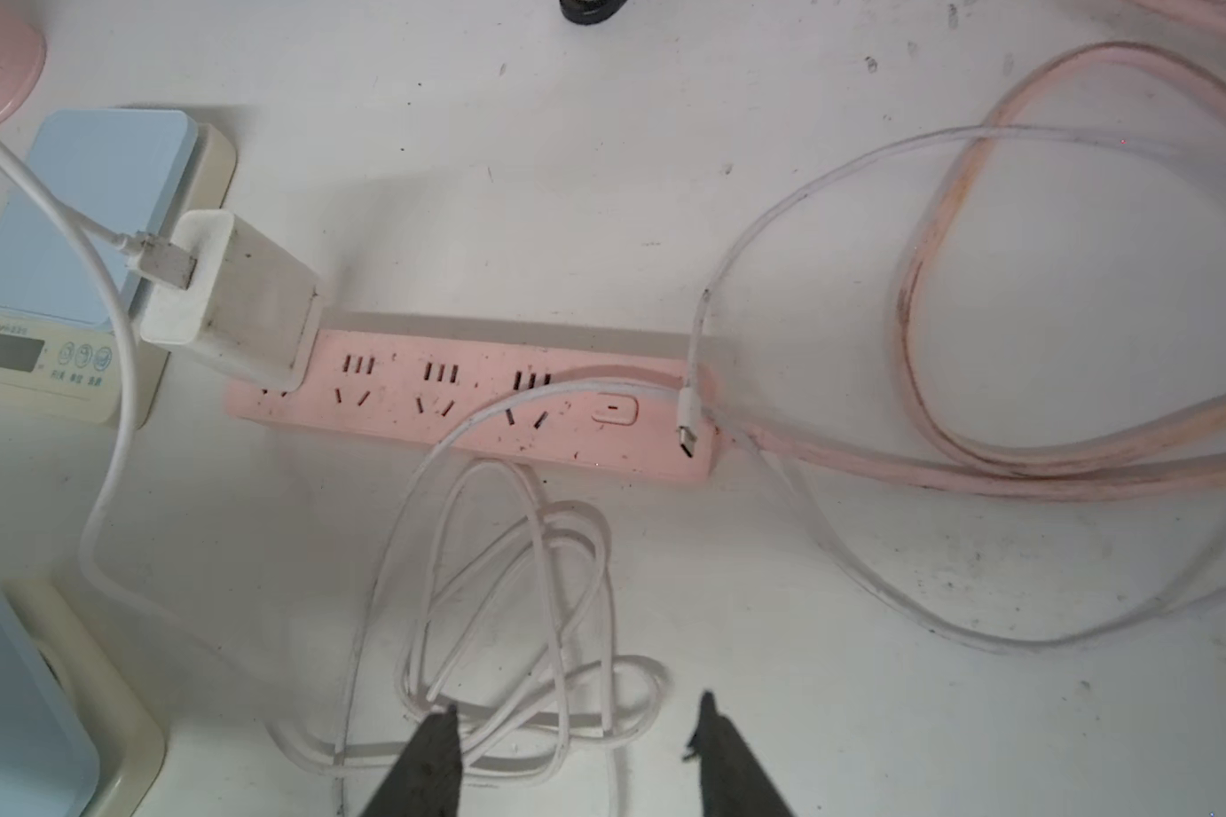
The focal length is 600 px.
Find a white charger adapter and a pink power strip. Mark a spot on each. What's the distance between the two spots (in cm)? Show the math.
White charger adapter: pixel (239, 318), depth ≈ 23.9 cm
Pink power strip: pixel (399, 388), depth ≈ 26.1 cm
Offset across the image ≈ 6.4 cm
Depth offset = 26.1 − 23.9 = 2.2 cm
Distance = √(offset across the image² + depth offset²) = √(6.4² + 2.2²) = 6.8 cm
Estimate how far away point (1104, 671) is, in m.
0.20
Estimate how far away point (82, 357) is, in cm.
33.0
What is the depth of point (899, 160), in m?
0.26
